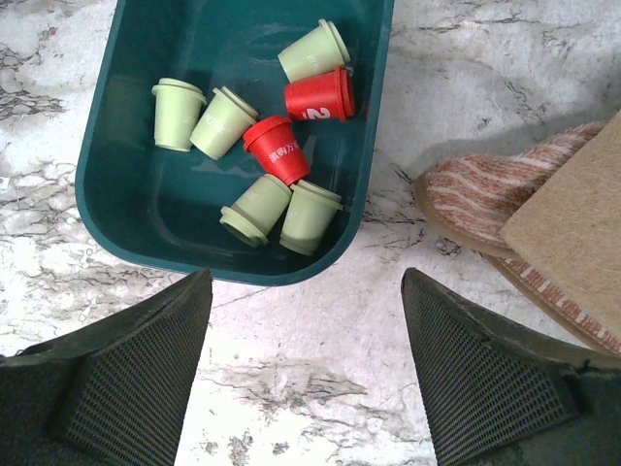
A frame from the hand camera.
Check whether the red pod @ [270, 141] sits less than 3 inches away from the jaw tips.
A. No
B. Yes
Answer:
A. No
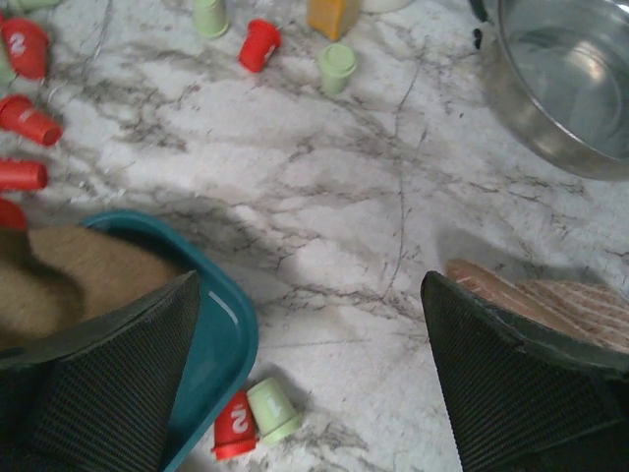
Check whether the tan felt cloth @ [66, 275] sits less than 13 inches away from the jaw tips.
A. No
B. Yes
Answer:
B. Yes
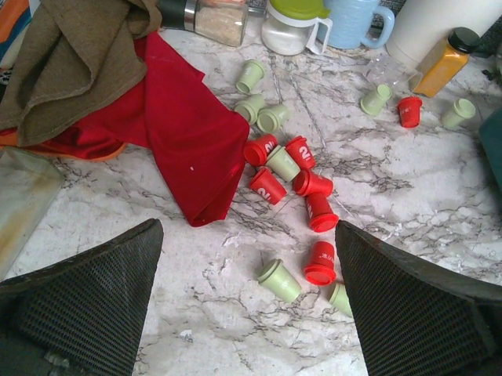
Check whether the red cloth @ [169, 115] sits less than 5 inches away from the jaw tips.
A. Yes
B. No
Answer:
B. No
